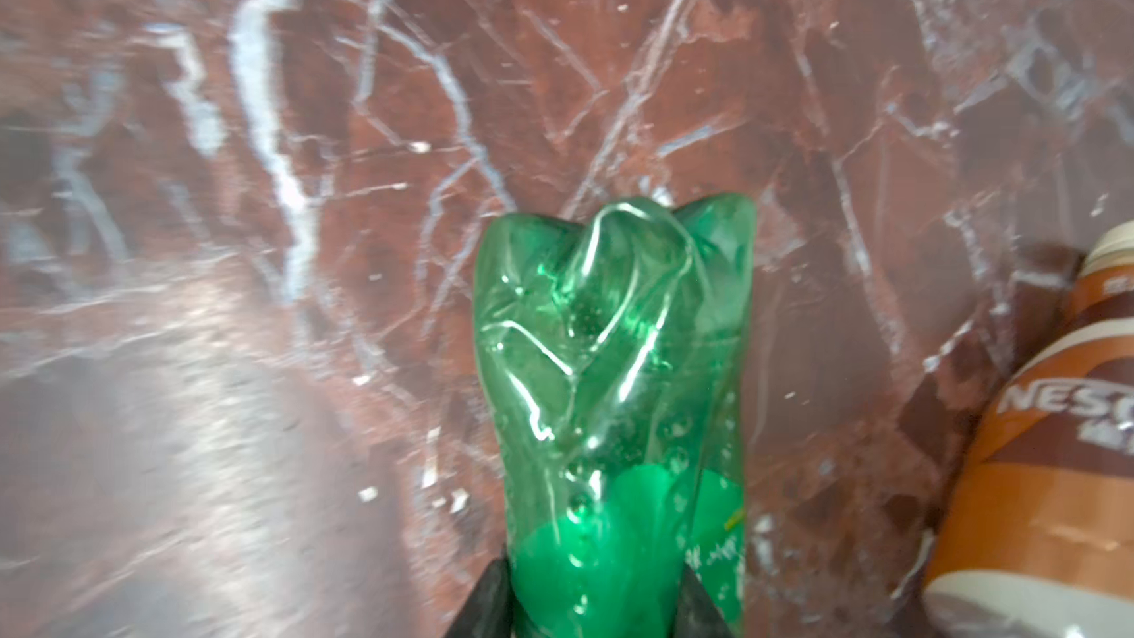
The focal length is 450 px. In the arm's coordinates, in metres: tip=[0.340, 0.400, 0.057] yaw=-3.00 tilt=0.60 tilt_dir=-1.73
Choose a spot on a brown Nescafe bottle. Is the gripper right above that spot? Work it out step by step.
Brown Nescafe bottle: pixel (1080, 579)
Spot straight below the gripper: (577, 579)
Gap right in the picture ≈ 0.126 m
Gap up in the picture ≈ -0.007 m
Picture right, in the arm's axes = (cos(yaw), sin(yaw)) = (cos(-3.00), sin(-3.00)) = (-0.990, -0.141)
Picture up, in the arm's axes = (-sin(yaw), cos(yaw)) = (0.141, -0.990)
Move = gap right × picture right + gap up × picture up = 0.126 × (-0.990, -0.141) + (-0.007) × (0.141, -0.990) = (-0.126, -0.011) m
Goal = tip + move = (0.340, 0.400) + (-0.126, -0.011) = (0.214, 0.389) m
Distance to move = √((-0.126)² + (-0.011)²) = 0.126 m
Lined up (within 0.02 m)? 0.126 ≥ 0.02, so no
